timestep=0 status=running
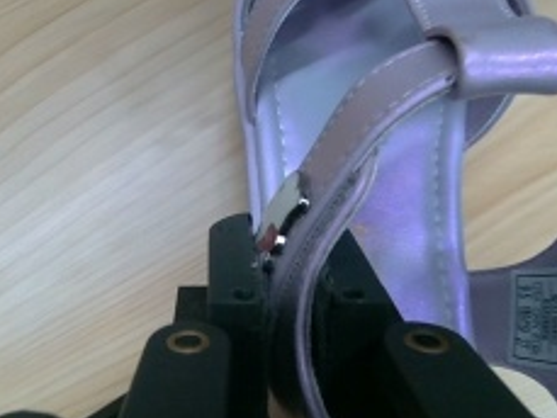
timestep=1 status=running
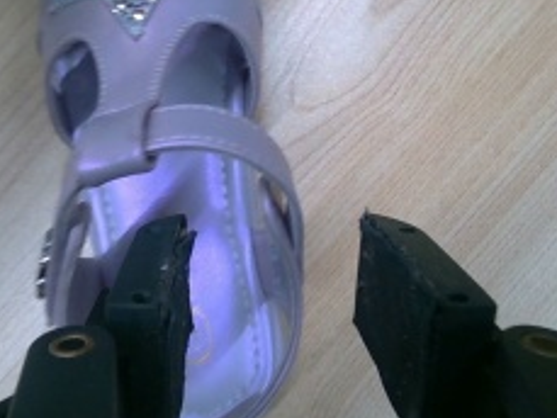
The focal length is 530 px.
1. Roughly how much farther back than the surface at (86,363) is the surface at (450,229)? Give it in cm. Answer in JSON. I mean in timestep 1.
{"answer_cm": 11.6}
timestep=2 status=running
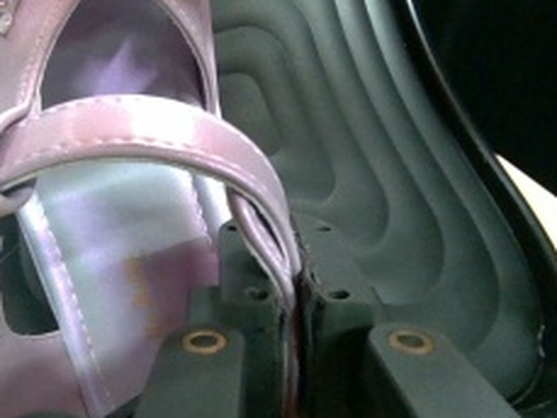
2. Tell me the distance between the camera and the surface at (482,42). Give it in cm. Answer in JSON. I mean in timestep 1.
{"answer_cm": 18.8}
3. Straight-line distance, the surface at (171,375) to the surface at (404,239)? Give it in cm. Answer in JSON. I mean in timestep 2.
{"answer_cm": 16.6}
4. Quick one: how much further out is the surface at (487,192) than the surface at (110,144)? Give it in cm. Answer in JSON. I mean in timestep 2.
{"answer_cm": 17.1}
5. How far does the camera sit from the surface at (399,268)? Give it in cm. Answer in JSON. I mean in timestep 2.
{"answer_cm": 21.0}
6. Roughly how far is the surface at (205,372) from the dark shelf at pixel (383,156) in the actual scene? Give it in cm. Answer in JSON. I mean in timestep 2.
{"answer_cm": 18.0}
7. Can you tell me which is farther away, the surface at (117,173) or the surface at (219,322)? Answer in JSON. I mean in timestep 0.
{"answer": "surface at (117,173)"}
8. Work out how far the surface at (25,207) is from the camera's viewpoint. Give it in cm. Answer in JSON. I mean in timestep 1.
{"answer_cm": 17.4}
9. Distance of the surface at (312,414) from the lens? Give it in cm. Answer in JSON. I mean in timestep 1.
{"answer_cm": 17.2}
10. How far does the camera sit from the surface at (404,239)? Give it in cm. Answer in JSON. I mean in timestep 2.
{"answer_cm": 21.7}
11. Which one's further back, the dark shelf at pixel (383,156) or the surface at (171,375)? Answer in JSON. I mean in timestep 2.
{"answer": "dark shelf at pixel (383,156)"}
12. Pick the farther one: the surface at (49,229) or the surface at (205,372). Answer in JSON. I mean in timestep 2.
{"answer": "surface at (49,229)"}
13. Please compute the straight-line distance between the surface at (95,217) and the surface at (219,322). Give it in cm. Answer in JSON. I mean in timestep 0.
{"answer_cm": 11.3}
